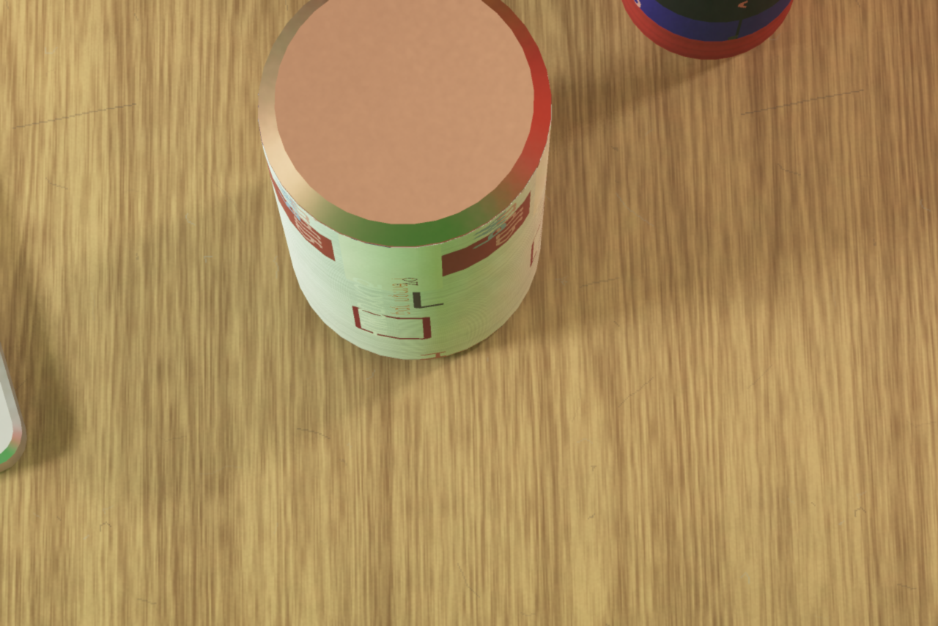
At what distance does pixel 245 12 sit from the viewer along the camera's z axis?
2.476 ft

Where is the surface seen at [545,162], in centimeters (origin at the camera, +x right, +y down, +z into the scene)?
(1.8, -3.5, 63.9)

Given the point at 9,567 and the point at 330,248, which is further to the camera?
the point at 9,567

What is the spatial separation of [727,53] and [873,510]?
12.9 cm

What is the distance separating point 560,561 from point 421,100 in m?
0.153

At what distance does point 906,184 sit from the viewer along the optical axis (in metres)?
0.743

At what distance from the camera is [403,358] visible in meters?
0.726

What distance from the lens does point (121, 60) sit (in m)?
0.751

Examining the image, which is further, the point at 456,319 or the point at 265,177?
the point at 265,177

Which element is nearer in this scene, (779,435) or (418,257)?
(418,257)

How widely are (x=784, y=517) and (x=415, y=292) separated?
0.128m

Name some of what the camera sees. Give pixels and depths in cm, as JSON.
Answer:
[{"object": "can", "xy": [409, 166], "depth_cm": 61.7}]

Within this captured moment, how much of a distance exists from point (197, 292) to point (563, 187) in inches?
3.98

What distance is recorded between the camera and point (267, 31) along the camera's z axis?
2.472ft

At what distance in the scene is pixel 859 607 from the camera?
0.716m

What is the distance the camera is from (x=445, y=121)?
0.619 meters

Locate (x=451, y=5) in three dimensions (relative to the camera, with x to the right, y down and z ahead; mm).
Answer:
(-4, -69, 626)

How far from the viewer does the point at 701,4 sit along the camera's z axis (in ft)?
2.330
